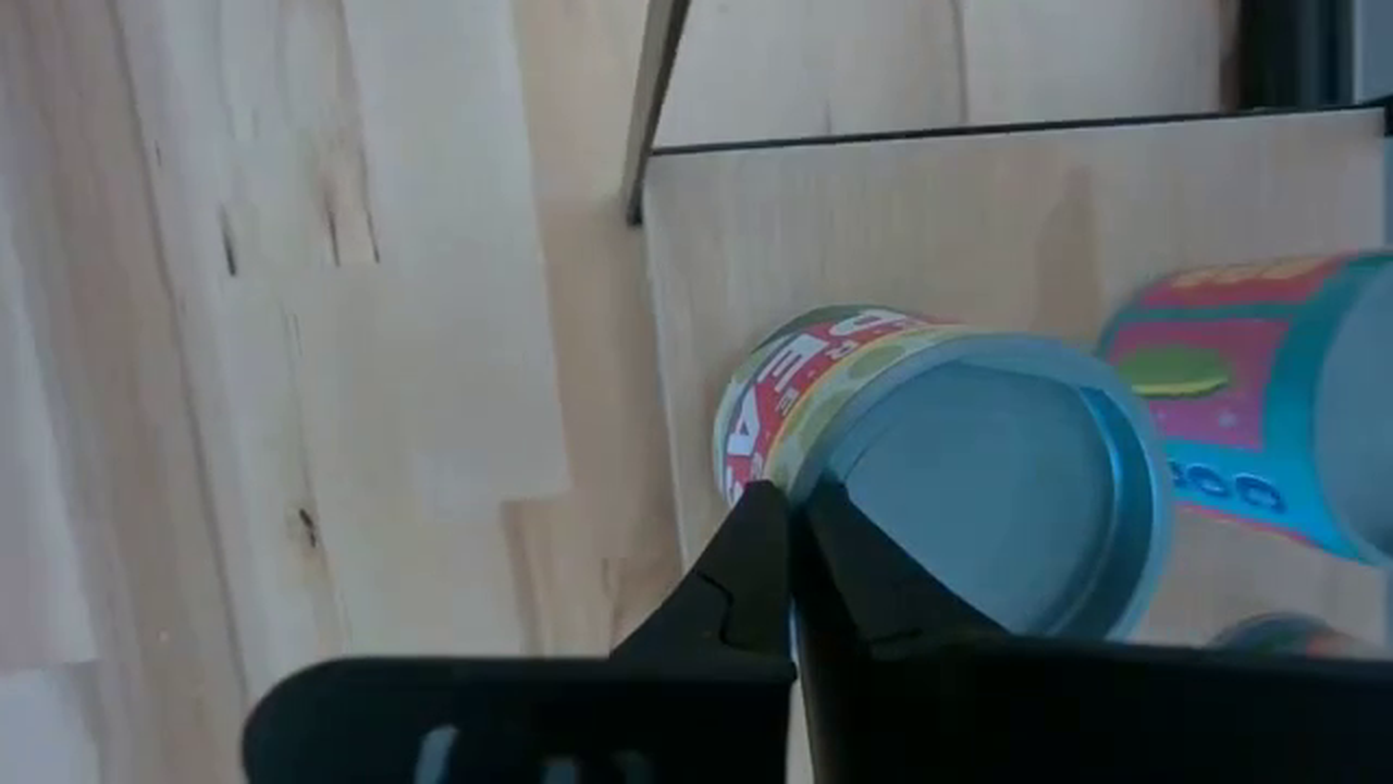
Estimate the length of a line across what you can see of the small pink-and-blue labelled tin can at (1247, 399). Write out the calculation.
Physical size ≈ 5.6 cm
Edge pixels: (1247, 264), (1247, 521)
Size in the image = 521 − 264 = 257 px
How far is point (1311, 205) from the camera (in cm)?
18.5
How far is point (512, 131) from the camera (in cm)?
19.5
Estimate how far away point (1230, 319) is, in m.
0.147
